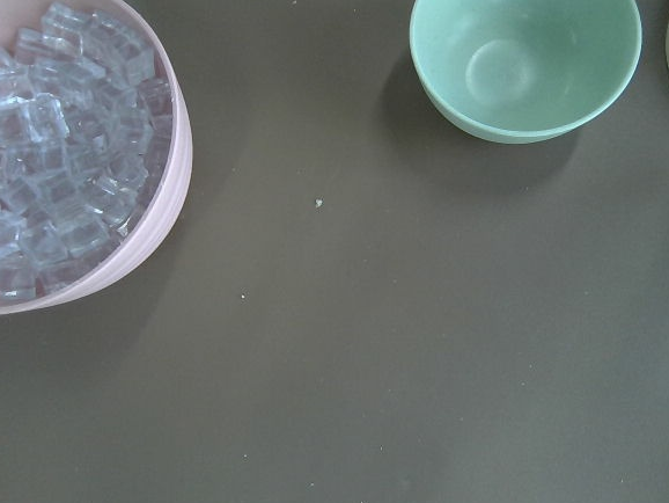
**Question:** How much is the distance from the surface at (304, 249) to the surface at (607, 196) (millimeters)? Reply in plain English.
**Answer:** Straight-line distance, the surface at (304, 249) to the surface at (607, 196): 204 millimeters.

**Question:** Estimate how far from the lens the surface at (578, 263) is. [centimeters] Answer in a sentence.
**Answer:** The surface at (578, 263) has a depth from the camera of 34.4 centimeters.

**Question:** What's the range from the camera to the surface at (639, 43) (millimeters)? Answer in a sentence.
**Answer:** From where the picture was taken, the surface at (639, 43) is about 306 millimeters away.

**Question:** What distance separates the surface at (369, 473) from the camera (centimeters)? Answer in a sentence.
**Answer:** The distance between the lens and the surface at (369, 473) is 33.6 centimeters.

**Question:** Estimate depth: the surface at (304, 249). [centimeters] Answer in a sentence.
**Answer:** The surface at (304, 249) sits 36.7 centimeters from the camera.

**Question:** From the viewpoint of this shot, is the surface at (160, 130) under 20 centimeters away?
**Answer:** no

